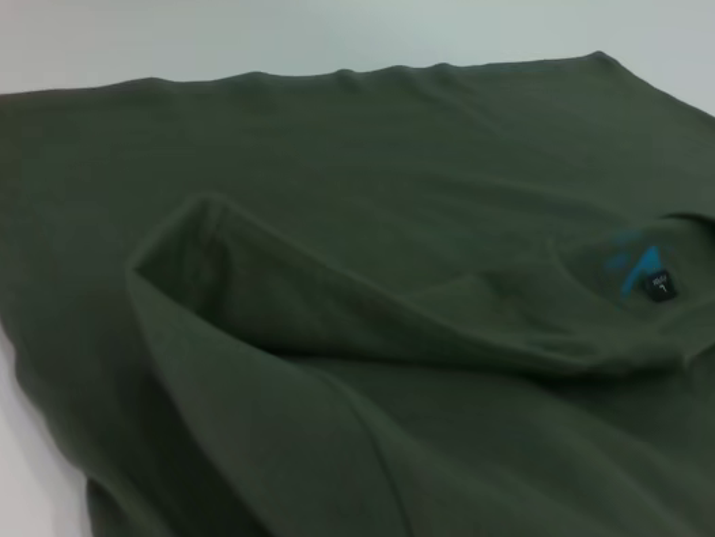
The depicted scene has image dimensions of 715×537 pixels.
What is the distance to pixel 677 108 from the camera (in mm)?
606

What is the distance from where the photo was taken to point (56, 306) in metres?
0.306

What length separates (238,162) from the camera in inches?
16.76

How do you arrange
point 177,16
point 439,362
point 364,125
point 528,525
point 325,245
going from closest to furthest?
1. point 528,525
2. point 439,362
3. point 325,245
4. point 364,125
5. point 177,16

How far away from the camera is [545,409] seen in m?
0.305

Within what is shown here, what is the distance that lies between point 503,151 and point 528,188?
43 mm

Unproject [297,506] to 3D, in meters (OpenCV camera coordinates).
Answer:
(-0.018, 0.070, 0.244)

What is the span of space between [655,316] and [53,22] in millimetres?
422

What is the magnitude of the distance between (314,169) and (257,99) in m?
0.085

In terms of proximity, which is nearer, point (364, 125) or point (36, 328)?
point (36, 328)

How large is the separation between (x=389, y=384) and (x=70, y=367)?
0.365 ft

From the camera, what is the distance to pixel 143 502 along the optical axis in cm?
24.1

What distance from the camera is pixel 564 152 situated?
1.667 ft

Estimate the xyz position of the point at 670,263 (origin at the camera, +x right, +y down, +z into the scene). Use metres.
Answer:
(0.151, -0.003, 0.411)

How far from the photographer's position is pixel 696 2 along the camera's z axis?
902mm

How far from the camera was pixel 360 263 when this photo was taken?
36.8 centimetres

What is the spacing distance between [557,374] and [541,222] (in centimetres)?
12.8

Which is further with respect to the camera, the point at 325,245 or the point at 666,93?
the point at 666,93

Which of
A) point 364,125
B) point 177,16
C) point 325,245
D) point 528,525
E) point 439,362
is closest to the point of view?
point 528,525

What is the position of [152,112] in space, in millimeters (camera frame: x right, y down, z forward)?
(-114, -87, 456)

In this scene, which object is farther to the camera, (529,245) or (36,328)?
(529,245)

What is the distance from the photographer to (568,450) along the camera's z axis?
289 mm

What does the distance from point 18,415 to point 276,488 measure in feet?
0.283
